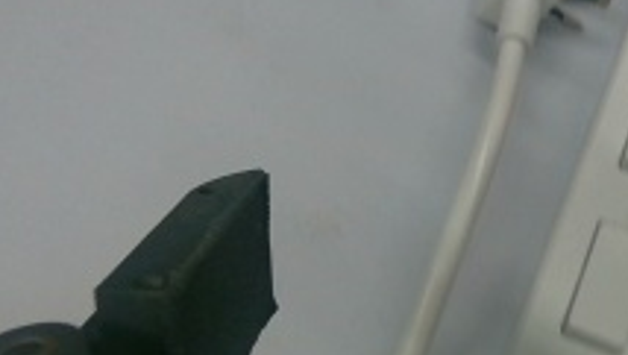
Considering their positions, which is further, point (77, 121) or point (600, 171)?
point (77, 121)

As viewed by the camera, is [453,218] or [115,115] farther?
[115,115]

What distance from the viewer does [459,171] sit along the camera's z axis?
184mm

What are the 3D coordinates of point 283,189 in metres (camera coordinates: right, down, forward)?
(-0.008, 0.003, 0.194)

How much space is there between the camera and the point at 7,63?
0.239 m

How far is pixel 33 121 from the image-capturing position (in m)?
0.223

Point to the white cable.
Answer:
[447, 262]

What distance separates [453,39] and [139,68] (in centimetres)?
10.5

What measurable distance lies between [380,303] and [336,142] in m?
0.053

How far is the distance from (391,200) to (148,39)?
0.106m

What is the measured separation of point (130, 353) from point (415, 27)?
0.163m

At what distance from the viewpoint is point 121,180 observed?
0.205m

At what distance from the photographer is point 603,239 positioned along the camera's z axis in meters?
0.139

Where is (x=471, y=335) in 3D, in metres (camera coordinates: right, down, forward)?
(0.041, 0.041, 0.161)

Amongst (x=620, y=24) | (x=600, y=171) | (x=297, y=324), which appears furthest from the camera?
(x=620, y=24)

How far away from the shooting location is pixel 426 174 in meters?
0.185

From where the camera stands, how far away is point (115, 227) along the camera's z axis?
0.651 ft

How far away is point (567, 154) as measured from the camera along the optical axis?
17.9cm
